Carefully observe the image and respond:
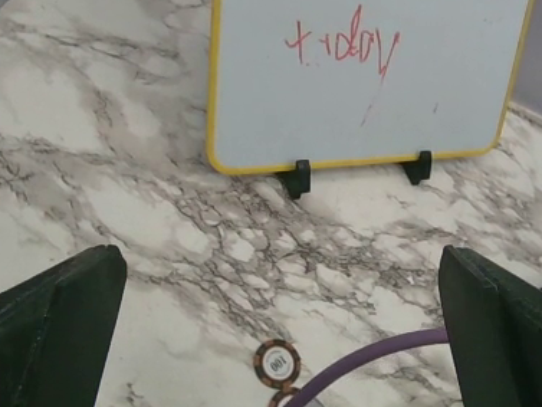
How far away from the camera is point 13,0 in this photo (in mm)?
550

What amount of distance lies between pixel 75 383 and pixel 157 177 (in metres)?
0.399

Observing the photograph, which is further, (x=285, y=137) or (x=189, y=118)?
(x=189, y=118)

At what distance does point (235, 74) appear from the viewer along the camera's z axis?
0.474 metres

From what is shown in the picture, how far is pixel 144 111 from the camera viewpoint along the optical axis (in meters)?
0.540

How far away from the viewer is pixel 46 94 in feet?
1.686

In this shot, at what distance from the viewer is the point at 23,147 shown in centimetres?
48.3

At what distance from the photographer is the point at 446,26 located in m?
0.540

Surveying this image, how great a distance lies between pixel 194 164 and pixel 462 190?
0.307 m

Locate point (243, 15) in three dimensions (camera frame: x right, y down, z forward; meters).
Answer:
(-0.022, -0.153, 0.456)

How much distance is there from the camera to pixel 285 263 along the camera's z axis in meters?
0.512

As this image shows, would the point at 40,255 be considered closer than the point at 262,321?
Yes

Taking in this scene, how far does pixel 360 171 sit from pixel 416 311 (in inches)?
6.11

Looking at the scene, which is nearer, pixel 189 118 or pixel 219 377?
pixel 219 377

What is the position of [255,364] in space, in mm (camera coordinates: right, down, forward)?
(-12, 129, 458)

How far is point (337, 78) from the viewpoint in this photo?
51.5 cm

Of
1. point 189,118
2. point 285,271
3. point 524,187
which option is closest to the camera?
point 285,271

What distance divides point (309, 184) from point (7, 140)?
26.3 centimetres

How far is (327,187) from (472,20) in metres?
0.222

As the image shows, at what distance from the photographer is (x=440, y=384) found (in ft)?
1.655

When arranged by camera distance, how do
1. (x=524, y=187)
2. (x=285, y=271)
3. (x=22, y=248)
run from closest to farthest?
(x=22, y=248) → (x=285, y=271) → (x=524, y=187)

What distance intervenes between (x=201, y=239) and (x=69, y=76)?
0.651 feet

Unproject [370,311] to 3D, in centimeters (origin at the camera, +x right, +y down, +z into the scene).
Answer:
(9.2, 9.9, 51.7)
